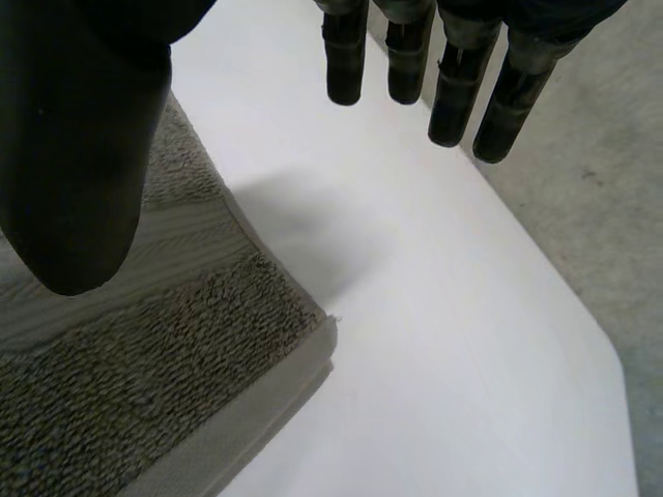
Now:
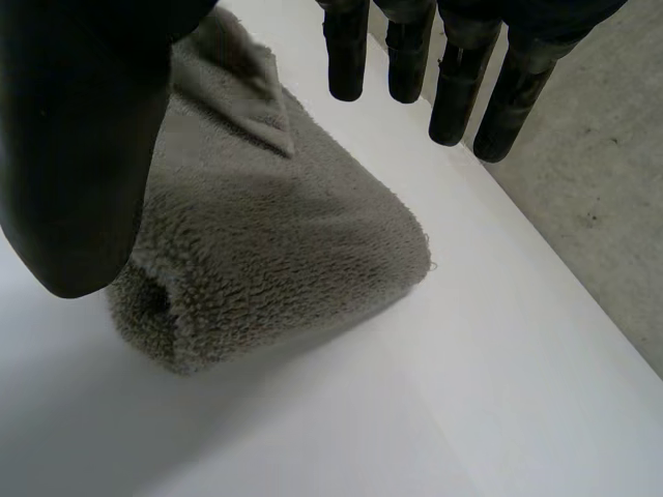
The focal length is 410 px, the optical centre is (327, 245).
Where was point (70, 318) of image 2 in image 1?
out of view
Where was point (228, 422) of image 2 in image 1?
out of view
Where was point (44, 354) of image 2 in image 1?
out of view
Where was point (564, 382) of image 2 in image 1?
[393, 248]
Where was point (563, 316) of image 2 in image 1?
[421, 180]
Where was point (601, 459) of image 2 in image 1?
[419, 326]
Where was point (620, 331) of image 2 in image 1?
[499, 199]
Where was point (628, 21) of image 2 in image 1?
out of view
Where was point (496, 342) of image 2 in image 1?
[290, 202]
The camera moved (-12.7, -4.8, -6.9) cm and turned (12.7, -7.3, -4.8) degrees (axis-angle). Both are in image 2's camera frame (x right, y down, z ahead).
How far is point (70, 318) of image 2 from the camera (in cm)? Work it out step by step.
Same point in image 1: out of view, so can't triangulate
Depth ≈ 14.4 cm
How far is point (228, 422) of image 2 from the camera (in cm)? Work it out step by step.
Same point in image 1: out of view, so can't triangulate
Depth ≈ 15.7 cm
